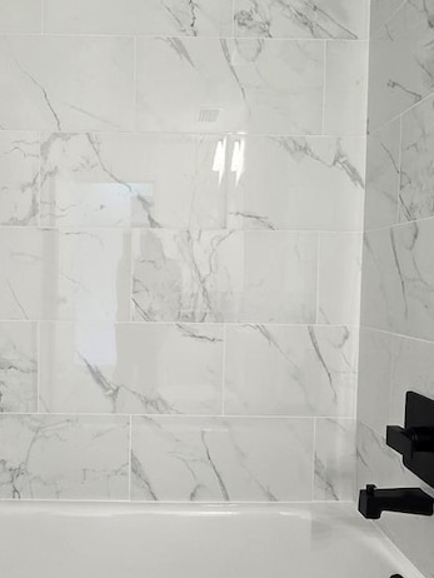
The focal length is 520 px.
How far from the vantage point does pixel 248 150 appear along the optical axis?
1.59 meters

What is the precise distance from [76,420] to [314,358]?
2.46ft

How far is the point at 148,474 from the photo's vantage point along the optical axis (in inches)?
62.2

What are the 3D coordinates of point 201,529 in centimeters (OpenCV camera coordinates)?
(-5, 72, 157)

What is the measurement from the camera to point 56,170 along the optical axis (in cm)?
151

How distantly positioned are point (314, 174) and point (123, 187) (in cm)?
58

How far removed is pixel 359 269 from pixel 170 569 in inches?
42.2

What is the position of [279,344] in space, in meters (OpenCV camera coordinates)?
(0.18, 0.17, 1.63)

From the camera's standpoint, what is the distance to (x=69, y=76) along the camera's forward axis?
151 centimetres

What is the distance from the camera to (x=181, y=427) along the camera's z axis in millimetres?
1591

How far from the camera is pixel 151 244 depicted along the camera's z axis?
1.56m

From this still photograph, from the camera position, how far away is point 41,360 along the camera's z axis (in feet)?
5.00

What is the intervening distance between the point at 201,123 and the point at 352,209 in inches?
20.6

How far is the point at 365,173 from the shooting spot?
1651mm

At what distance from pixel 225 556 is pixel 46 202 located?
1.19 m

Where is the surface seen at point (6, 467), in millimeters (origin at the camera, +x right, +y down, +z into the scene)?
(-644, 546, 1524)

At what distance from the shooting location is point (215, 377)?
1.60 m

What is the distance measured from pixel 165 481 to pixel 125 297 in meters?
0.58
